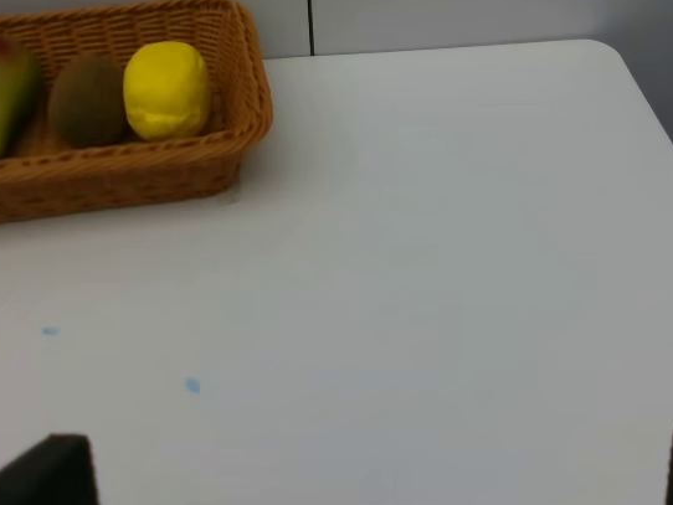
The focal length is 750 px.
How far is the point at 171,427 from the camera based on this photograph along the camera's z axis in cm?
42.4

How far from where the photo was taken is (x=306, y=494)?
394mm

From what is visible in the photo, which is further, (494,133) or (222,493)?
(494,133)

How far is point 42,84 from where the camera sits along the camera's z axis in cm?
58.6

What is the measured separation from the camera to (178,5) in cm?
61.6

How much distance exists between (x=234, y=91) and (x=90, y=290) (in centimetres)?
19.4

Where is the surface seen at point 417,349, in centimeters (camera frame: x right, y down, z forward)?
(5.0, 6.0, 45.8)

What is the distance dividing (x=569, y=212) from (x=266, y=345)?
0.242 metres

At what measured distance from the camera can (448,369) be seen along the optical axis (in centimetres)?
44.7

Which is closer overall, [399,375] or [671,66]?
[399,375]

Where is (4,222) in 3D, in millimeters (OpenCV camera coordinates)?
(-233, -21, 538)

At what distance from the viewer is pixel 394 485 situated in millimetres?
396

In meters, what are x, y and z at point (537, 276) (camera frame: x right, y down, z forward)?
(0.134, 0.016, 0.498)

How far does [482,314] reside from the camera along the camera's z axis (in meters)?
0.476

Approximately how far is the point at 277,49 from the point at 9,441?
0.405m

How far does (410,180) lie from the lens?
1.866ft

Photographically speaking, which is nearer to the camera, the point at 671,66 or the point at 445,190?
the point at 445,190

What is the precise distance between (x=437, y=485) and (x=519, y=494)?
1.69 inches

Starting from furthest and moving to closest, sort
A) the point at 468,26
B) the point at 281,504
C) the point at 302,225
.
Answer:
the point at 468,26
the point at 302,225
the point at 281,504

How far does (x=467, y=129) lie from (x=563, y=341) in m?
0.220

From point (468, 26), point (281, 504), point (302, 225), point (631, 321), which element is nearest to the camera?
point (281, 504)

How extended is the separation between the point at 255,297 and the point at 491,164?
8.59 inches

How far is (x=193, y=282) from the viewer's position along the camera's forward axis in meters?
0.501
